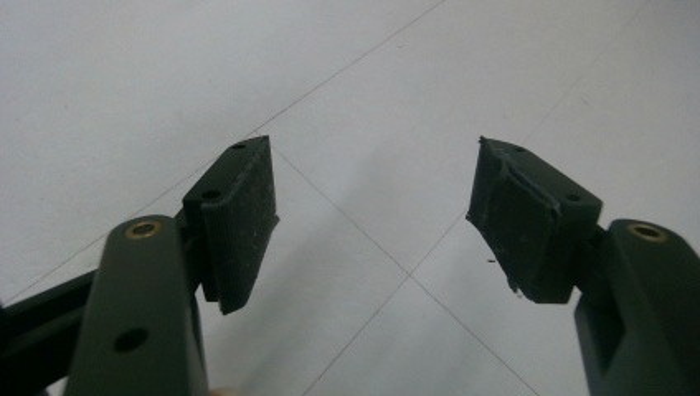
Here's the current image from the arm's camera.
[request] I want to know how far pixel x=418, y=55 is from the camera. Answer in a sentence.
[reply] The estimated depth of pixel x=418, y=55 from the camera is 19.5 cm.
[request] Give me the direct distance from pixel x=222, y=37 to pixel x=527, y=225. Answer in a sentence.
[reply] Pixel x=527, y=225 lies at a distance from pixel x=222, y=37 of about 17.3 cm.
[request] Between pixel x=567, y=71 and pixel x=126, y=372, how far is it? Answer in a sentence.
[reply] The estimated distance from pixel x=567, y=71 to pixel x=126, y=372 is 23.9 cm.
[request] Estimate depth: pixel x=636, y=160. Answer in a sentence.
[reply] Looking through the camera, pixel x=636, y=160 is about 18.2 cm away.
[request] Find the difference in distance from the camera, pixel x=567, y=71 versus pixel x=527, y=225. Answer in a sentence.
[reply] The additional distance from the camera to pixel x=567, y=71, beyond pixel x=527, y=225, is 11.9 cm.
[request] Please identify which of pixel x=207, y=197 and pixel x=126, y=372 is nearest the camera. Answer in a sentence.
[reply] When pixel x=207, y=197 and pixel x=126, y=372 are compared by distance to the camera, the closer is pixel x=126, y=372.
